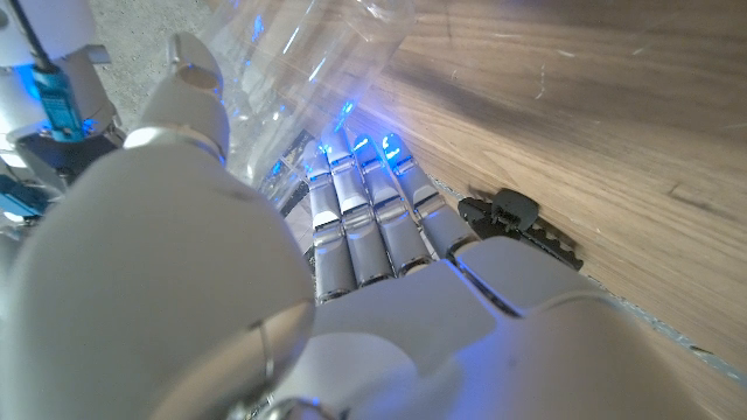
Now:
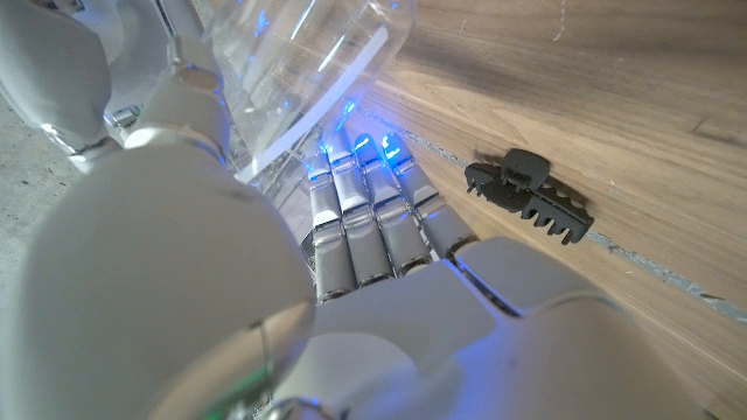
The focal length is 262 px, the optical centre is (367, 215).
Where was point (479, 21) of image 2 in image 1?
[467, 73]
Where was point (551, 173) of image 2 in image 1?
[540, 214]
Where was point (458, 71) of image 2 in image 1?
[450, 113]
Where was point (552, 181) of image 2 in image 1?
[542, 222]
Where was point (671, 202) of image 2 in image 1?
[654, 255]
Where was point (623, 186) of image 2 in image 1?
[609, 235]
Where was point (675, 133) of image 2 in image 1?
[652, 193]
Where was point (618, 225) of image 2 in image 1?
[606, 271]
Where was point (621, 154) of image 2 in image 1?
[604, 206]
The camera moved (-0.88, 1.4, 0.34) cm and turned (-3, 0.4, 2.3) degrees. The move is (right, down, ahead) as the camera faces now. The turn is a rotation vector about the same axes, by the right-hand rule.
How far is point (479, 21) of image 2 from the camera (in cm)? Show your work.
In image 1: (467, 73)
Lens distortion: small, but non-square pixels can throw off triangulation
Depth by eye ≈ 15.7 cm
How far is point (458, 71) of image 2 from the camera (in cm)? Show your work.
In image 1: (450, 113)
Lens distortion: small, but non-square pixels can throw off triangulation
Depth by eye ≈ 20.1 cm
